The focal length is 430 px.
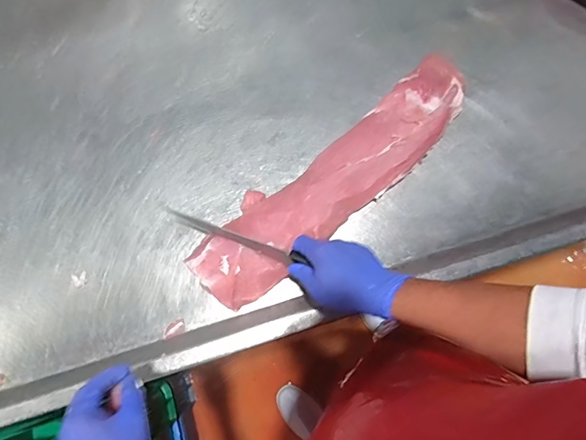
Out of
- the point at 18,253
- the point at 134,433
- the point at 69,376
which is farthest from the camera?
the point at 18,253

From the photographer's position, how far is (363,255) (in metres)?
0.523

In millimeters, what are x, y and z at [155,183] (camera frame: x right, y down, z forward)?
(-220, -58, 685)

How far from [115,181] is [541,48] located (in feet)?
2.460

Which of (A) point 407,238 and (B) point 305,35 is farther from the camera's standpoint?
(B) point 305,35

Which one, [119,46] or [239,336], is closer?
[239,336]

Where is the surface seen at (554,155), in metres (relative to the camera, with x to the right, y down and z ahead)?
(0.421, -0.104, 0.694)

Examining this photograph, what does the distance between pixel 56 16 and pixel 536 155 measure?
2.755 ft

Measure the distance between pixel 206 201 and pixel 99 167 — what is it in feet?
0.601

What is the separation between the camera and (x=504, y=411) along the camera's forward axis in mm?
253

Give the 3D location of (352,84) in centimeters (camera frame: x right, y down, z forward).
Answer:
(10.0, -22.7, 72.4)

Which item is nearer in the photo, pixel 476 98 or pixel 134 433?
pixel 134 433

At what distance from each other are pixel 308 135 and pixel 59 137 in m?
0.405

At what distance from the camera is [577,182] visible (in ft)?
2.260

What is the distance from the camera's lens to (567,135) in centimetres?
69.9

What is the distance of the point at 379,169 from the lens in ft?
2.150

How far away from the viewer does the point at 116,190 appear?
0.677 m

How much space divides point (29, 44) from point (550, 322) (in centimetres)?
84.8

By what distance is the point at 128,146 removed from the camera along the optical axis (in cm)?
69.8

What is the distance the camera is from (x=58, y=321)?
629mm

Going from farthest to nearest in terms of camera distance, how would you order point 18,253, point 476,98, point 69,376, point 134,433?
point 476,98 → point 18,253 → point 69,376 → point 134,433

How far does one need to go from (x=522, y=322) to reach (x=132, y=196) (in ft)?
1.838

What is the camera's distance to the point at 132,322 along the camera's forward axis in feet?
2.069
